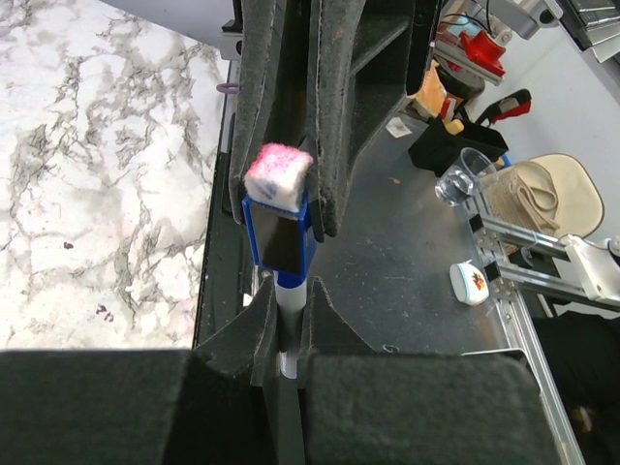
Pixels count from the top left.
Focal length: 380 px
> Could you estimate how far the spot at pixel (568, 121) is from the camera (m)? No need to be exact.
2.22
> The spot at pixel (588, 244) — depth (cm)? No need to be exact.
82
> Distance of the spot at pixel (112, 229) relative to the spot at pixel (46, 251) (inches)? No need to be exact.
3
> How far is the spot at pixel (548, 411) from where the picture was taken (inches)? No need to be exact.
24
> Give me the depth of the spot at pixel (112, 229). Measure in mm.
425
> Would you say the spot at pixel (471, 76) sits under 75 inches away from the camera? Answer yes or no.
Yes
